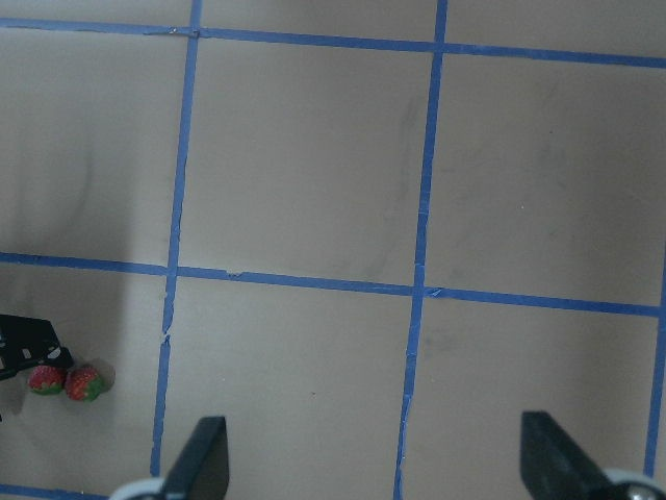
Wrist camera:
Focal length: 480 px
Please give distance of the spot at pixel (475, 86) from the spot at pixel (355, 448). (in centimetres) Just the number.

37.1

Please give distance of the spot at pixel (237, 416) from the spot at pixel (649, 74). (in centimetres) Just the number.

51.9

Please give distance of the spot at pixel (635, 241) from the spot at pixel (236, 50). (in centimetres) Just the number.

42.9

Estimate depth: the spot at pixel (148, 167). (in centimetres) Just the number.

48.1

